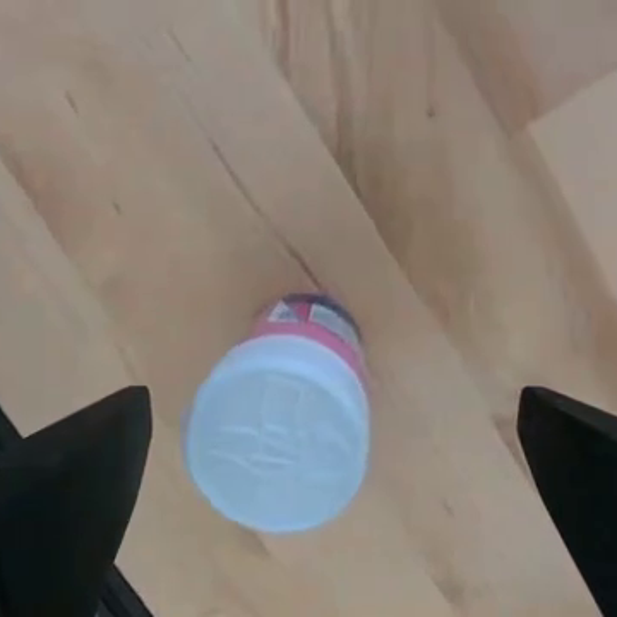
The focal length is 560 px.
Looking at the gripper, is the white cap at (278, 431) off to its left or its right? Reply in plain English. Aligning the TCP with the white cap at (278, 431) requires a shift to the left.
